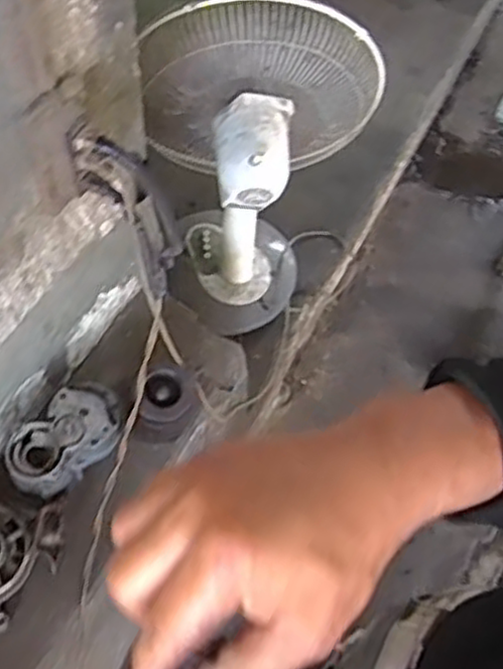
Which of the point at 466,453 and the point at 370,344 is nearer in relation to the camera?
the point at 466,453

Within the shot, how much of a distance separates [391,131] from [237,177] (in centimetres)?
82.4

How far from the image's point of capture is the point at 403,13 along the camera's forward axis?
6.272 ft

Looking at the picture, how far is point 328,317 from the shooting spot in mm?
1693

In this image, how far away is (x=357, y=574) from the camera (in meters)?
0.321

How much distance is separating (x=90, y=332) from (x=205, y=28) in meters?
0.449

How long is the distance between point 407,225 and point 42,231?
1271mm

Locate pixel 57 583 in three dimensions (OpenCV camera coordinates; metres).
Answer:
(-0.228, 0.288, 0.892)

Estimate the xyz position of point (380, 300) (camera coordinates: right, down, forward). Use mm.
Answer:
(306, -83, 1739)

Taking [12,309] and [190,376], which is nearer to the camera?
[12,309]

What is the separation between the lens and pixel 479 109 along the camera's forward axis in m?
2.071

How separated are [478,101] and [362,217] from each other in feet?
2.446

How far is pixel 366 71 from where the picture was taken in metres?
1.052

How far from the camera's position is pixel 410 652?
58.5 cm

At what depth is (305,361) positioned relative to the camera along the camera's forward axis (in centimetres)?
165.5

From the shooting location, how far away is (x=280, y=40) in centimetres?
95.4

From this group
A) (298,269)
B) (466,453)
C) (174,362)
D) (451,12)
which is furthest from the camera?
(451,12)

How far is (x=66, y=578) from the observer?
2.941 ft

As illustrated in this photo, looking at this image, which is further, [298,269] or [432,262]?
[432,262]

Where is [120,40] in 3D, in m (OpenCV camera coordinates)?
(-0.138, -0.310, 0.728)

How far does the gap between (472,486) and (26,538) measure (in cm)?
65.2

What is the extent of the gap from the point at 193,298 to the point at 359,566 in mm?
1057

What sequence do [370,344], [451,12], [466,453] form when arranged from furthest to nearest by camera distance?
[451,12]
[370,344]
[466,453]
